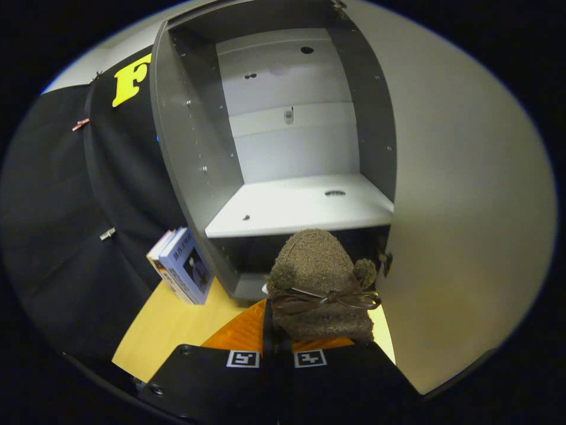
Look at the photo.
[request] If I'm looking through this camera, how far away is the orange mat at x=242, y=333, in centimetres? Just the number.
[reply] 8.6
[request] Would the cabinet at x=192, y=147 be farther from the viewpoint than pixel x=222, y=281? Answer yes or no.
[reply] no
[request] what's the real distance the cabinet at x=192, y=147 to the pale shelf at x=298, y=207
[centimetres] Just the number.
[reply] 22.9
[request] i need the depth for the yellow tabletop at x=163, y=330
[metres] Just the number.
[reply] 0.391
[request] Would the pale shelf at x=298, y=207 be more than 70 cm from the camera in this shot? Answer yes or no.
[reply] no
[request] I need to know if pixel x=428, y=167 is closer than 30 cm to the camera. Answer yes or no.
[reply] yes
